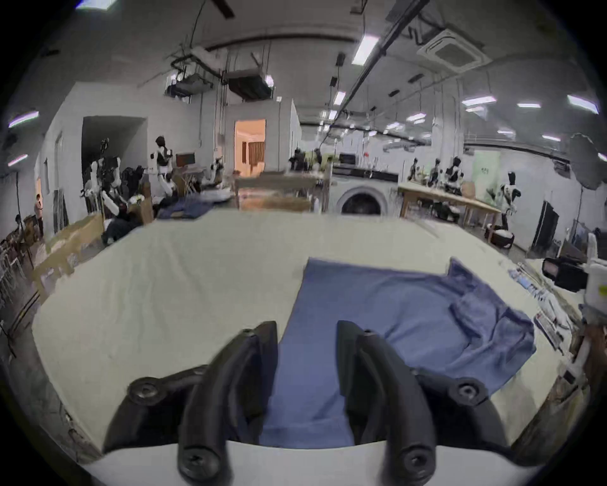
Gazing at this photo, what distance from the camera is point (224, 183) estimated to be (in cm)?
365.0

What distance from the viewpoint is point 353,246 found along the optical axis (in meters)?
0.614

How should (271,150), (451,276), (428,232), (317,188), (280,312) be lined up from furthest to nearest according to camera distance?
(271,150) → (317,188) → (428,232) → (451,276) → (280,312)

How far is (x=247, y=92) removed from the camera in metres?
4.023

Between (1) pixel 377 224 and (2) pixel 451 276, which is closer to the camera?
(2) pixel 451 276

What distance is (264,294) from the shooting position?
0.373m

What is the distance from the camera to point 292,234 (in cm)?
69.0

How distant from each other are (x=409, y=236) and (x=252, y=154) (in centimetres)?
656.6

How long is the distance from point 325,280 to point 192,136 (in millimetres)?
6459

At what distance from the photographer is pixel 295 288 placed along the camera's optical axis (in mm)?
399

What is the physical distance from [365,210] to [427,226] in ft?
2.144

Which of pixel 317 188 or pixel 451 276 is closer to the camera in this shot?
pixel 451 276

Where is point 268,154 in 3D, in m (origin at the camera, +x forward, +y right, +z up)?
(5.668, -1.227, 3.061)

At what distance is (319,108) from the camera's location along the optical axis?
6.585 m

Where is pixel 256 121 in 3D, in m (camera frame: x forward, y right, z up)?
(5.315, -1.686, 4.310)

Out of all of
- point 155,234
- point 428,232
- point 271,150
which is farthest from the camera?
point 271,150

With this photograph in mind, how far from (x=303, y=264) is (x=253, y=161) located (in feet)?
21.726

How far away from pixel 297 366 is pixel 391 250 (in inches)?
20.36

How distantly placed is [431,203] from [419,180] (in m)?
2.008

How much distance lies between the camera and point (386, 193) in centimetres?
136.5

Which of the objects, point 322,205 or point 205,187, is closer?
point 322,205

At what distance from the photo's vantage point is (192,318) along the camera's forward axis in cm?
28.4

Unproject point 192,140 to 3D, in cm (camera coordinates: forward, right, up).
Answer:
(444.1, -358.7, 332.5)
